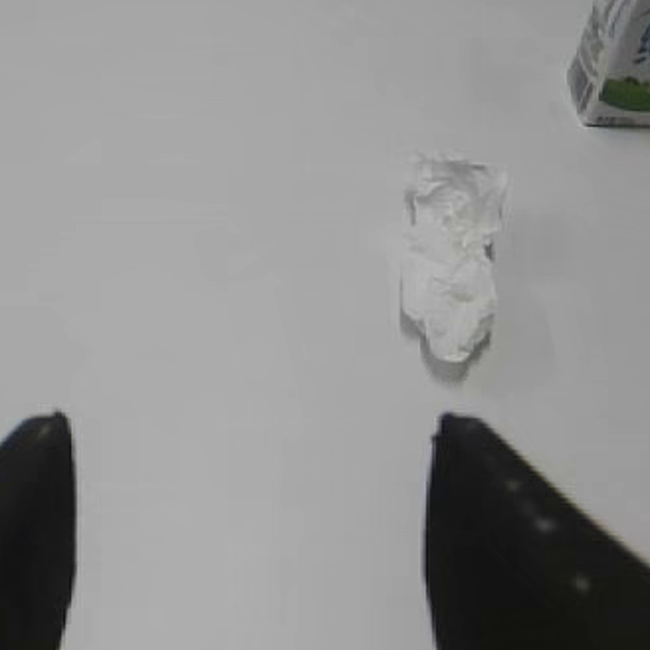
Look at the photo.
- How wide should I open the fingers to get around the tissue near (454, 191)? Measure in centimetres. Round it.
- Roughly 3 cm.
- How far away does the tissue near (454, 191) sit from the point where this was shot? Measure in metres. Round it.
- Roughly 0.41 m.
